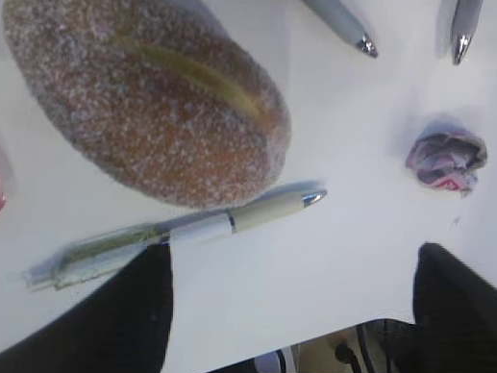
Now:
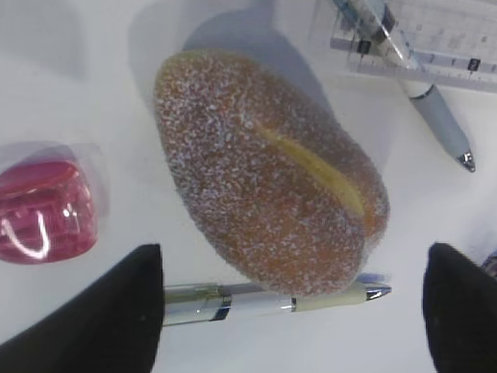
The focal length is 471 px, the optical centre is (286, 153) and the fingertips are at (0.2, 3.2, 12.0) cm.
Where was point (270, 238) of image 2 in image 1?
[156, 150]
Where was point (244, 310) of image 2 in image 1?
[185, 241]
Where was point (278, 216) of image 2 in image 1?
[156, 125]
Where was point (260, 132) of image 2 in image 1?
[117, 42]
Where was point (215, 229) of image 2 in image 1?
[99, 153]
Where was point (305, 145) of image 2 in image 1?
[166, 46]
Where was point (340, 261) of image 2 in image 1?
[241, 161]
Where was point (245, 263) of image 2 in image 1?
[141, 182]
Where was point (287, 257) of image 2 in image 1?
[181, 165]
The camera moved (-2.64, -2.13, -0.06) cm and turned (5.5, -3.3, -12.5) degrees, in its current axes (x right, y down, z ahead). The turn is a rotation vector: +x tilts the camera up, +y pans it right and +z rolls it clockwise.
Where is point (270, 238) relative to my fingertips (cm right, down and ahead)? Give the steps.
Match in image 1: (156, 150)
Lens distortion: small
With the camera's turn undone = (156, 150) rotated by (-5.5, 3.3, 12.5) degrees = (183, 170)
Shift in x = 183 - 270 = -87 px
Pixels from centre = 183 - 286 = -103 px
Depth = (focal length × move right - pixels from centre × move ahead) / shift = (471 × (-2.64) - (-103) × (-0.06)) / (-87) = (-1243.44 - 6.18) / (-87) = -1249.62 / (-87) = 14.4 cm
Right of the camera = (x - centre x) × depth / focal length = (270 - 286) × 14.4 / 471 = -0.5 cm
Down from the camera = (y - centre y) × depth / focal length = (238 - 153) × 14.4 / 471 = 2.6 cm
Offset = (right, down, depth) - fingertips = (-0.5, 2.6, 14.4) - (0.2, 3.2, 12.0) = (-0.7, -0.6, 2.4) cm
Between the fingers? no
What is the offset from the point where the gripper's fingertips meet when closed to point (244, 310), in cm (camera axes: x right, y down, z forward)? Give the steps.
Match in image 1: (185, 241)
Lens distortion: small
With the camera's turn undone = (185, 241) rotated by (-5.5, 3.3, 12.5) degrees = (189, 266)
Shift in x = 189 - 244 = -55 px
Pixels from centre = 189 - 286 = -97 px
Depth = (focal length × move right - pixels from centre × move ahead) / shift = (471 × (-2.64) - (-97) × (-0.06)) / (-55) = (-1243.44 - 5.82) / (-55) = -1249.26 / (-55) = 22.7 cm
Right of the camera = (x - centre x) × depth / focal length = (244 - 286) × 22.7 / 471 = -2.0 cm
Down from the camera = (y - centre y) × depth / focal length = (310 - 153) × 22.7 / 471 = 7.6 cm
Offset = (right, down, depth) - fingertips = (-2.0, 7.6, 22.7) - (0.2, 3.2, 12.0) = (-2.2, 4.4, 10.7) cm
Between the fingers? no
